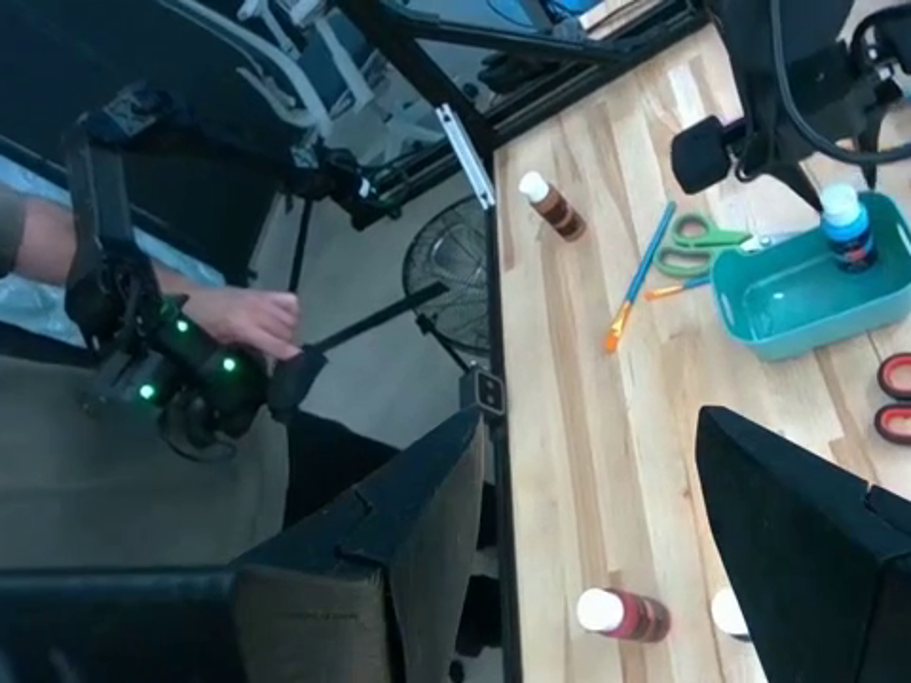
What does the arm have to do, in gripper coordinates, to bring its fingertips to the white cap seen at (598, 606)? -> Right: 2.8 cm, down: 27.4 cm, forward: 24.0 cm.
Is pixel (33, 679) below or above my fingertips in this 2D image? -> Below.
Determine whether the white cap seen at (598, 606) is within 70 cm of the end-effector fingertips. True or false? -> True.
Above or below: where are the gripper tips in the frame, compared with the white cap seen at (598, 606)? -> Above.
